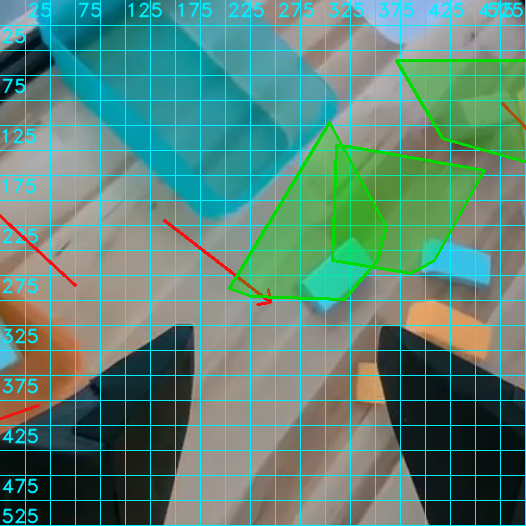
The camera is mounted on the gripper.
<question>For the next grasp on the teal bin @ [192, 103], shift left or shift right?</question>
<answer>Left, that's it.</answer>
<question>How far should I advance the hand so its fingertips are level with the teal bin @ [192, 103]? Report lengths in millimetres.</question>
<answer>Something like 309 millimetres.</answer>
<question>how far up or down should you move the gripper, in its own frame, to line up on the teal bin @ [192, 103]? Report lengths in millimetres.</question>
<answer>Go 50 millimetres up.</answer>
